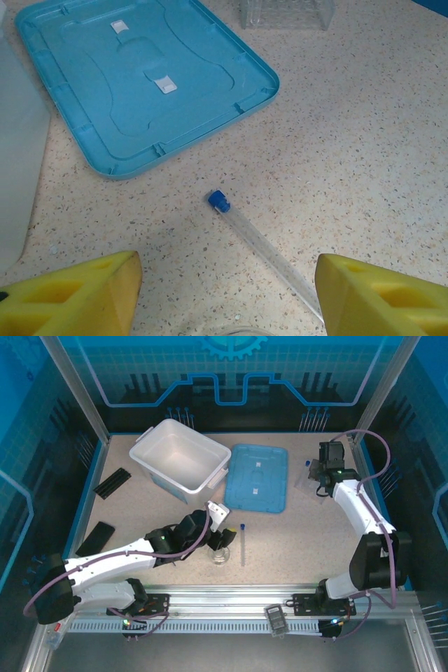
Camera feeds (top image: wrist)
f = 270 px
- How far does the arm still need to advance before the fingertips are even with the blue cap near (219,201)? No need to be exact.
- Estimated 15 centimeters.
